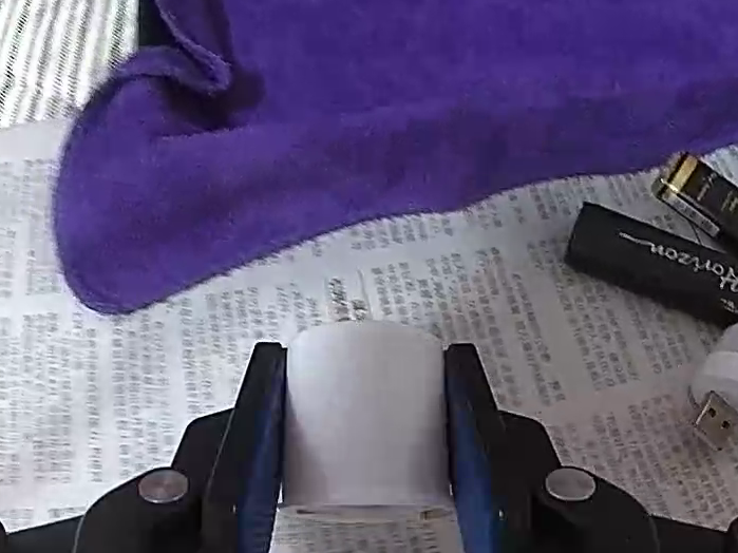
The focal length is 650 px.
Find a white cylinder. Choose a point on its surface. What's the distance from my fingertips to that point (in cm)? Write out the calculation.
Where the fingertips would meet: at (362, 367), depth ≈ 13.1 cm
White cylinder: at (363, 386), depth ≈ 9.9 cm
Ahead = object depth - fingertip depth = 9.9 - 13.1 = -3.2 cm
Right of the fingertips ≈ 0.0 cm
Down from the fingertips ≈ -0.5 cm
Distance = √(ahead² + right² + down²) = √((-3.2)² + 0.0² + (-0.5)²) = 3.2 cm
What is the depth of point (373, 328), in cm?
10.6
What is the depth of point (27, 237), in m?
0.186
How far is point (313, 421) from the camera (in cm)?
9.7
